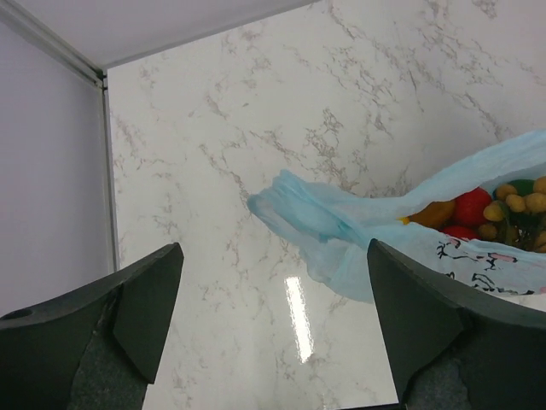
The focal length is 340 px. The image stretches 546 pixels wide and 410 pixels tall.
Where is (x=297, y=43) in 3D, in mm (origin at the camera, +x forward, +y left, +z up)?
(628, -37, 307)

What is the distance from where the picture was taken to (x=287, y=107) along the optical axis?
608 millimetres

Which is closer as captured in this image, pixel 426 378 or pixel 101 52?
pixel 426 378

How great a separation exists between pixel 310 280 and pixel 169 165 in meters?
0.342

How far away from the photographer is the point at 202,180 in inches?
24.36

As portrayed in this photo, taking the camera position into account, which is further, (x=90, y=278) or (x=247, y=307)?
(x=90, y=278)

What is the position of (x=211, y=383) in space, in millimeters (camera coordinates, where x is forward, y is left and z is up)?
(550, 111, -293)

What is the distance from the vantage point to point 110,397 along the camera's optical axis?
0.087 m

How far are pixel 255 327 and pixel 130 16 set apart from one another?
60.6 cm

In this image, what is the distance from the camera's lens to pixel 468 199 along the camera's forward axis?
17.71 inches

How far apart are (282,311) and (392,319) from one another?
44.8cm

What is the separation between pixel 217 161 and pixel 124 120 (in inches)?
9.07

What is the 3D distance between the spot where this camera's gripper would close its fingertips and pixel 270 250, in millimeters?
423

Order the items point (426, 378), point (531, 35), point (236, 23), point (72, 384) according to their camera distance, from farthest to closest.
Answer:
point (236, 23) → point (531, 35) → point (426, 378) → point (72, 384)

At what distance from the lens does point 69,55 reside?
665 mm

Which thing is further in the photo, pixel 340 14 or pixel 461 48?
pixel 340 14

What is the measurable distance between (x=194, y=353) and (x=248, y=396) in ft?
0.378

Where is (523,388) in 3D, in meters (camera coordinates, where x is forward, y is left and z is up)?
(0.058, -0.043, -0.032)

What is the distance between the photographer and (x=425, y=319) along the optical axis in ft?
0.306

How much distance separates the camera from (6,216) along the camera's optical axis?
1.621ft

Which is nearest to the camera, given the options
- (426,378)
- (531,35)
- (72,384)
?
(72,384)

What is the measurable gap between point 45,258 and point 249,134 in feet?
1.314

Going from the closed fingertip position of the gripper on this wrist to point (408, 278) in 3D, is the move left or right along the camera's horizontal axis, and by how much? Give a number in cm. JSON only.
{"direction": "right", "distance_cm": 4.3}

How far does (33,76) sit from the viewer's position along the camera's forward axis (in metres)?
0.593

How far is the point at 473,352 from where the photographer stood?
7.0 centimetres

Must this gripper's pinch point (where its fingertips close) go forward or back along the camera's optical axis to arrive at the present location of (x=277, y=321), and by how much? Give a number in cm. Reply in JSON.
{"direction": "forward", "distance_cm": 39.6}

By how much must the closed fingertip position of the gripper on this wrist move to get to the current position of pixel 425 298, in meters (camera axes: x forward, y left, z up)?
(-0.056, -0.043, -0.007)
